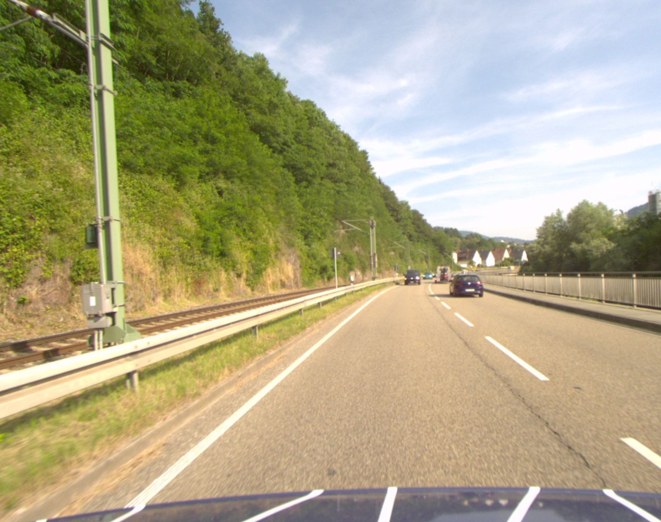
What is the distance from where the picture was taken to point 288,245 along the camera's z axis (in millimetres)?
43091

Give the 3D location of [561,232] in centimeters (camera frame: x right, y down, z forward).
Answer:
(3922, -494, 6615)

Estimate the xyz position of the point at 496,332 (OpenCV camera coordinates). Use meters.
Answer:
(4.46, 1.90, 10.56)

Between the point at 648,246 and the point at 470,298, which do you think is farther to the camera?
the point at 648,246

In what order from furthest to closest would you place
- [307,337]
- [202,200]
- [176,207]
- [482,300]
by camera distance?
1. [202,200]
2. [176,207]
3. [482,300]
4. [307,337]

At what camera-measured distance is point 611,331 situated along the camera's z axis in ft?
33.2

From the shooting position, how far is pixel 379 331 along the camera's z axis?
11608 millimetres

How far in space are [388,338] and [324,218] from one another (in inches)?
1955

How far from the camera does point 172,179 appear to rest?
95.3ft

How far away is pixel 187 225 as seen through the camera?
26.1 metres

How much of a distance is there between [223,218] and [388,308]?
15.9m

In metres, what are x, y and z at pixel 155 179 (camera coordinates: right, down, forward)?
(-9.85, -4.67, 26.54)

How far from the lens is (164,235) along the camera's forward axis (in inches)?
953

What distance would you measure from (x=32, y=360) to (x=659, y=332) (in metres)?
14.5

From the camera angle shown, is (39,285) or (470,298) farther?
(470,298)

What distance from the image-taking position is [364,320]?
1432cm

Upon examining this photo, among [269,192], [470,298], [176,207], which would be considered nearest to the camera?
[470,298]

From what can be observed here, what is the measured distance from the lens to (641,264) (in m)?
46.8

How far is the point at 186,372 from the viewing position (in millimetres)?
6558

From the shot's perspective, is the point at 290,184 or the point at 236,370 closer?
the point at 236,370

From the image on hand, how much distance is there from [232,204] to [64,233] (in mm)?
14115

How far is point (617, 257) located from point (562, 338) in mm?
43944

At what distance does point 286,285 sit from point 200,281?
13.5m
